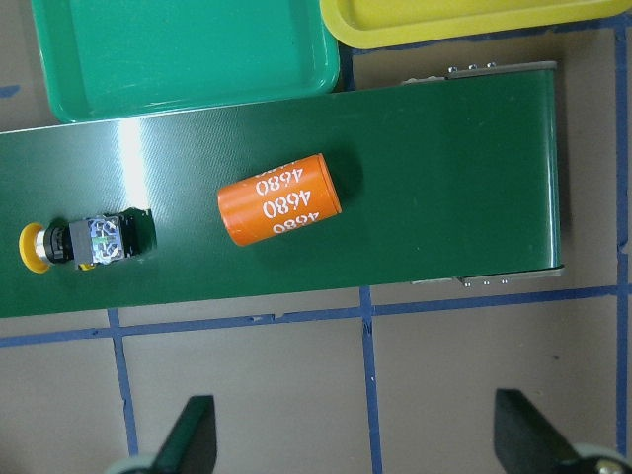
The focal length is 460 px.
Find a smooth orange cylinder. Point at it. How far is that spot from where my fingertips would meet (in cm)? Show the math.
Where the fingertips would meet: at (351, 402), depth ≈ 16.0 cm
Smooth orange cylinder: at (279, 201), depth ≈ 31.8 cm
Forward = object depth - fingertip depth = 31.8 - 16.0 = 15.8 cm
Right of the fingertips ≈ -3.8 cm
Down from the fingertips ≈ -8.2 cm
Straight-line distance = √(forward² + right² + down²) = √(15.8² + (-3.8)² + (-8.2)²) = 18.2 cm
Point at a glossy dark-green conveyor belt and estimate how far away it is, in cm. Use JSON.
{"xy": [443, 178], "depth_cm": 34.6}
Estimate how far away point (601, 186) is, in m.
0.410
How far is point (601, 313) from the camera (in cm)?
42.8
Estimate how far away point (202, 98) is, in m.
0.411
